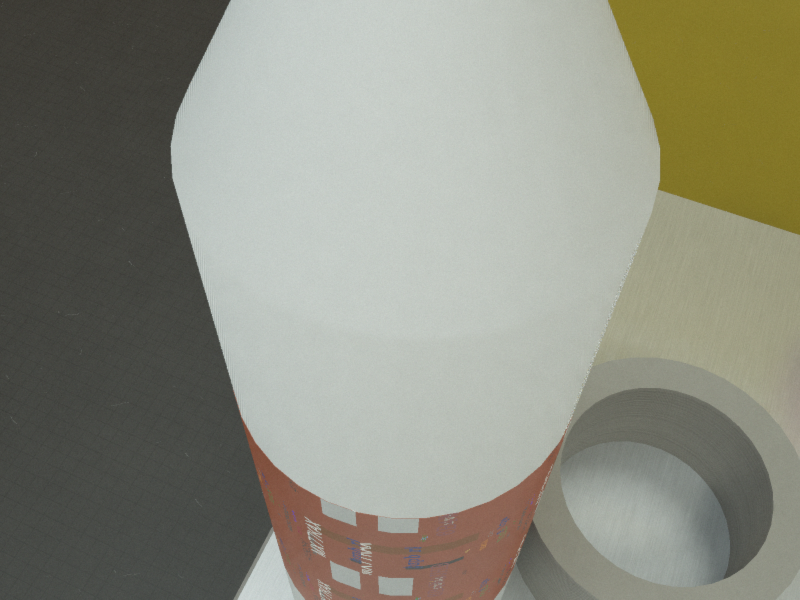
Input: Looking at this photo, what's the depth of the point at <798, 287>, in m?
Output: 0.431m
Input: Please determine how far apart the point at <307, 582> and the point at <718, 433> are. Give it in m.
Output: 0.171m
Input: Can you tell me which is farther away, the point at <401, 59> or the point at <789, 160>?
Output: the point at <789, 160>
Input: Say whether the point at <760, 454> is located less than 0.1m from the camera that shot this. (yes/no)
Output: no
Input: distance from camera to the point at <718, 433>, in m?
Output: 0.348m
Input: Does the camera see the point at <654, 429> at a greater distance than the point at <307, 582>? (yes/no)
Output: yes
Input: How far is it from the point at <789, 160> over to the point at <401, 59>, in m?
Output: 0.556m
